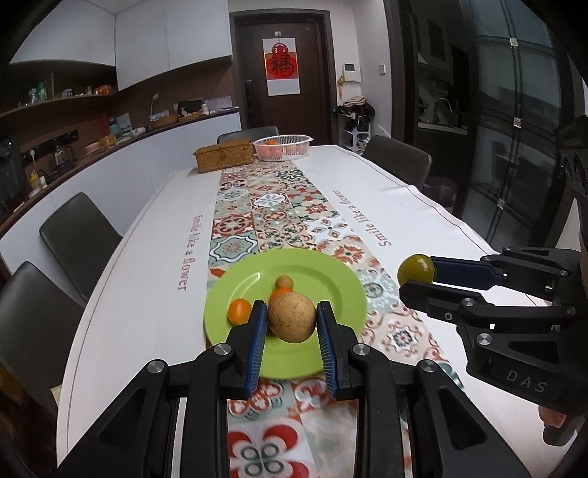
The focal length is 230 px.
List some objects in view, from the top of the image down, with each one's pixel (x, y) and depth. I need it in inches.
red paper door decoration: [281, 63], 66.8 in
white wall intercom: [351, 72], 66.8 in
brown door: [307, 112], 81.4 in
brown wicker basket: [172, 118], 59.2 in
dark gray chair: [254, 134], 44.6 in
white plastic basket: [281, 147], 33.3 in
brown wicker basket: [226, 154], 34.3 in
dark gray chair: [411, 164], 24.6 in
green plate: [319, 276], 13.3 in
orange cherry tomato: [239, 311], 10.7 in
patterned table runner: [288, 428], 7.0 in

